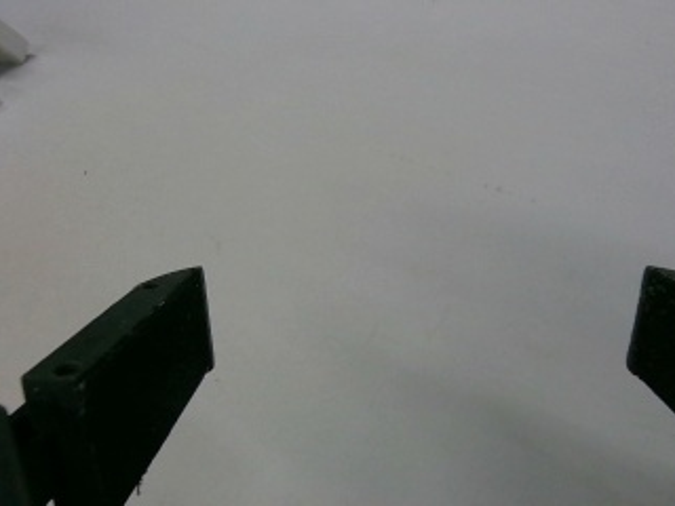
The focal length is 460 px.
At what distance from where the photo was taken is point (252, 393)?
15.0cm

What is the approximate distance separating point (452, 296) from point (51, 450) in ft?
0.403

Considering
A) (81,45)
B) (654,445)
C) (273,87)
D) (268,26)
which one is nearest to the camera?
(654,445)

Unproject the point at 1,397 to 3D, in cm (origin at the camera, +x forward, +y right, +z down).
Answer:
(16.6, -11.4, 4.9)

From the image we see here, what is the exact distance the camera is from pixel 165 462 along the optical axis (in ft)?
0.462

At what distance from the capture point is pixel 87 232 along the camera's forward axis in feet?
0.700

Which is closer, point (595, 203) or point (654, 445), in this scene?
point (654, 445)

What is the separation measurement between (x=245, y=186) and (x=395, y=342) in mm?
107

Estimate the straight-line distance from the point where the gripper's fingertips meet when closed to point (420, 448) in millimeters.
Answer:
52

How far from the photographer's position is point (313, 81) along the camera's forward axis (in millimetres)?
263

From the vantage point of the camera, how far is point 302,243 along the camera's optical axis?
186 mm

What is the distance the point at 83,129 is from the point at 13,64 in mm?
126

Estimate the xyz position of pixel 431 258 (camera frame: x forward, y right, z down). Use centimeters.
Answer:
(16.9, 3.5, 0.2)

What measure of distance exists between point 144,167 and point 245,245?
0.279 feet

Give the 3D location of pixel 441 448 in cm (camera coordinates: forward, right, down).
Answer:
(12.7, 3.0, 5.5)

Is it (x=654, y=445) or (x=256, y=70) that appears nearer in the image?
(x=654, y=445)

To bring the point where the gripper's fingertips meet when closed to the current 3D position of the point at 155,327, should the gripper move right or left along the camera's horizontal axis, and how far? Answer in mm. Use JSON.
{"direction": "left", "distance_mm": 48}

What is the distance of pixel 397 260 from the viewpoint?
17.2 centimetres

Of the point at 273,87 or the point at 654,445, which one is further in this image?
the point at 273,87

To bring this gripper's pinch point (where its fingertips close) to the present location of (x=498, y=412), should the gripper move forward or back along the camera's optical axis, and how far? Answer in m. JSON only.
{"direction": "forward", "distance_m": 0.019}

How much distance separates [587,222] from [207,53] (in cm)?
25.6

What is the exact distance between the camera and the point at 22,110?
0.980ft

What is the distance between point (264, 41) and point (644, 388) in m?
0.288

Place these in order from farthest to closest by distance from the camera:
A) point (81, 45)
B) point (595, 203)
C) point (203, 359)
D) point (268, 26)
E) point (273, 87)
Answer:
point (81, 45) > point (268, 26) > point (273, 87) > point (595, 203) > point (203, 359)

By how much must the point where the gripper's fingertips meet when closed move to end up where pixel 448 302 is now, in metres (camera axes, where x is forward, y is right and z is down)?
(0.044, 0.020, 0.011)

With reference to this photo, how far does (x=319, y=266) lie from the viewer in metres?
0.177

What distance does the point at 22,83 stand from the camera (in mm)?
324
